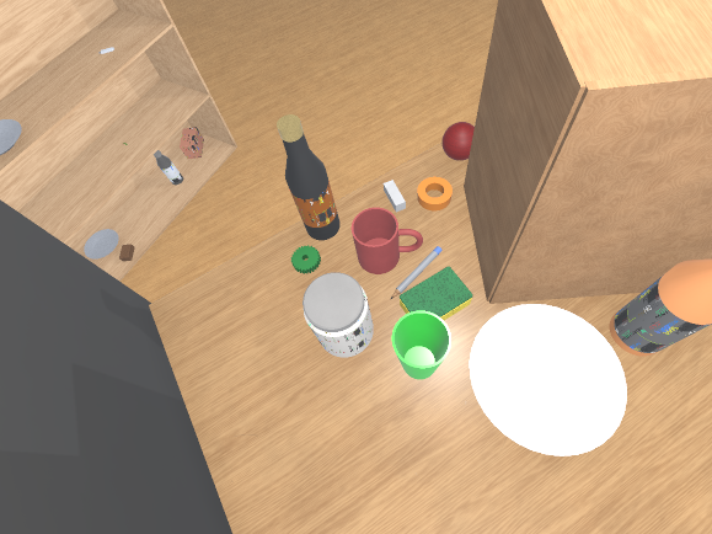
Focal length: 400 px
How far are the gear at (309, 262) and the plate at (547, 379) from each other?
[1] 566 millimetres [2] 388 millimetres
2
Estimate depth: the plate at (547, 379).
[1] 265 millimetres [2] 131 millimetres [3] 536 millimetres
3
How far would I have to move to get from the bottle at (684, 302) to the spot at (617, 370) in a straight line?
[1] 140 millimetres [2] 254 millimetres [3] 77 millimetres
1
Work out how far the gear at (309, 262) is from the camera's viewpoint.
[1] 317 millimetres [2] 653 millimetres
2
